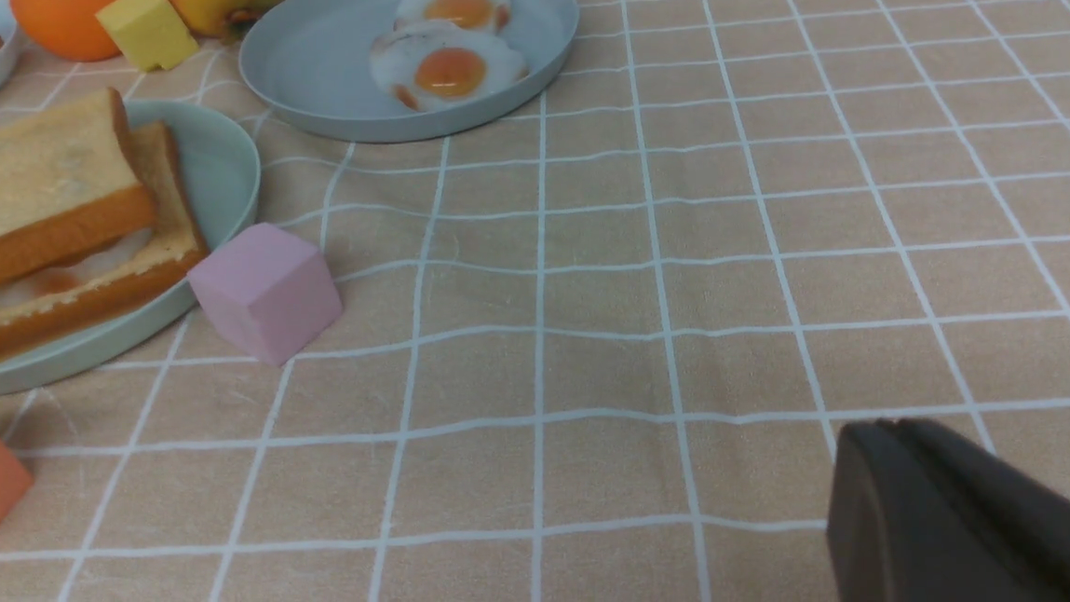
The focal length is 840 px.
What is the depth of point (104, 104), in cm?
39.8
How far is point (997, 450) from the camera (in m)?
0.28
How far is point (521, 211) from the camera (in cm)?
40.1
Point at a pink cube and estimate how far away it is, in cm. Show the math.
Pixel: (264, 286)
Endpoints: (230, 241), (307, 343)
Apparent span = √((307 - 230)² + (343 - 241)²) = 128 px
True span ≈ 5.1 cm
Distance = focal length · true span / apparent span = 840 · 5.1 / 128 = 33.5 cm
